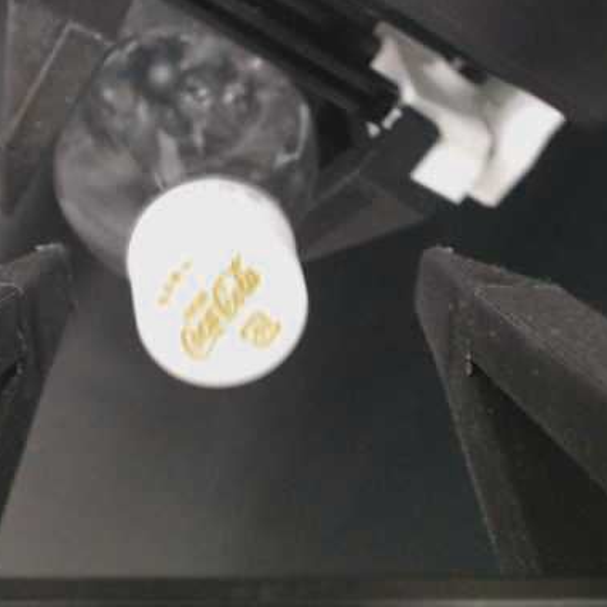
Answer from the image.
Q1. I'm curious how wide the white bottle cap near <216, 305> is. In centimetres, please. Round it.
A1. The white bottle cap near <216, 305>: about 3 centimetres.

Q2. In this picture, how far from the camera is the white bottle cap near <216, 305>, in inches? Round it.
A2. Roughly 7 inches.

